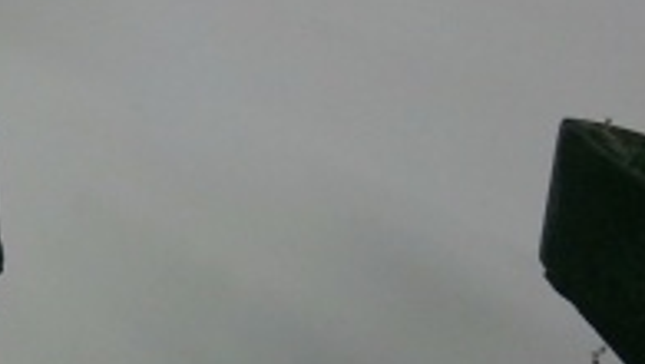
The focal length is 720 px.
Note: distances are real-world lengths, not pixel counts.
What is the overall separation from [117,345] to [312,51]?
0.12 metres

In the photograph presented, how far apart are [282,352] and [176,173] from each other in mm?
64

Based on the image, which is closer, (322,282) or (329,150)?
(322,282)

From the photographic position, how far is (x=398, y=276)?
7.79 inches

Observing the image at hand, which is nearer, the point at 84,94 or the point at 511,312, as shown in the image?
the point at 511,312

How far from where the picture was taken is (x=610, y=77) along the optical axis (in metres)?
0.23

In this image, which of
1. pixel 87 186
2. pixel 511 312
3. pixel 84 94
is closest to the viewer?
pixel 511 312

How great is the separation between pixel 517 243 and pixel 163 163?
4.05 inches

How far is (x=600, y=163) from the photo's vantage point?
9.2cm

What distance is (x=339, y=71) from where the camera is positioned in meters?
0.24

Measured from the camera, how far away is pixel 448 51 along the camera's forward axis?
242 mm

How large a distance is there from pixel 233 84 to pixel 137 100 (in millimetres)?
32

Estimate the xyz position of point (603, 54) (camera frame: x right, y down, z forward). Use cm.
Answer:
(8.7, -4.1, 24.0)

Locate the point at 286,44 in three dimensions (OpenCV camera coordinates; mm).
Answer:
(-13, -47, 246)

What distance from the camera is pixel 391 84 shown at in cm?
23.5

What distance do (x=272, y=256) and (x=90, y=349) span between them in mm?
54

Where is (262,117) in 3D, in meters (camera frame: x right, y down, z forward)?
(-0.019, -0.021, 0.228)

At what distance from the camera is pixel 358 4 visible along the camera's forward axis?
0.840ft

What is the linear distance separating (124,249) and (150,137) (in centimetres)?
4.0

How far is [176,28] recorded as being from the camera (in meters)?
0.25

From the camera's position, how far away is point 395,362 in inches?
7.29

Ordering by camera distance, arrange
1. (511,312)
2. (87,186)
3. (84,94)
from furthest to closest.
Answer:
1. (84,94)
2. (87,186)
3. (511,312)
